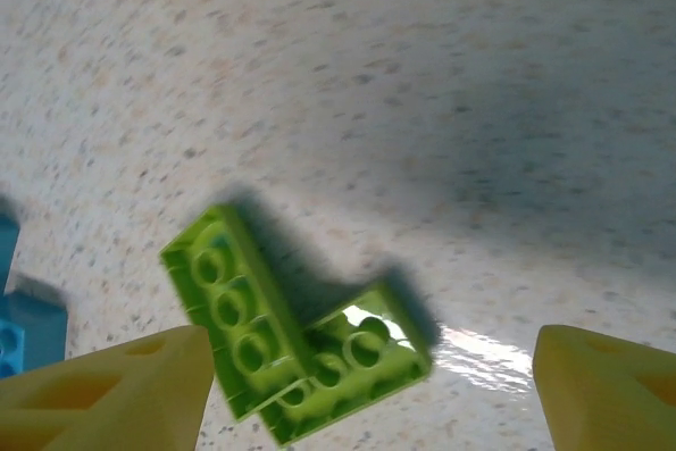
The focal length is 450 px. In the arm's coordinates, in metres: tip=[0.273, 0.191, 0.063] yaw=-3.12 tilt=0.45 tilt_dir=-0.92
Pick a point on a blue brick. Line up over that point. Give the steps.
Blue brick: pixel (34, 325)
Going straight down, the gripper lands at: (416, 272)
Gap right in the picture ≈ -0.154 m
Gap up in the picture ≈ -0.030 m
Picture right, in the arm's axes = (cos(yaw), sin(yaw)) = (cos(-3.12), sin(-3.12)) = (-1.000, -0.022)
Picture up, in the arm's axes = (-sin(yaw), cos(yaw)) = (0.022, -1.000)
Move = gap right × picture right + gap up × picture up = -0.154 × (-1.000, -0.022) + (-0.030) × (0.022, -1.000) = (0.153, 0.033) m
Target = tip + move = (0.273, 0.191) + (0.153, 0.033) = (0.426, 0.224) m
Distance to move = √(0.153² + 0.033²) = 0.157 m
Already lined up (within 0.02 m)? 0.157 ≥ 0.02, so no
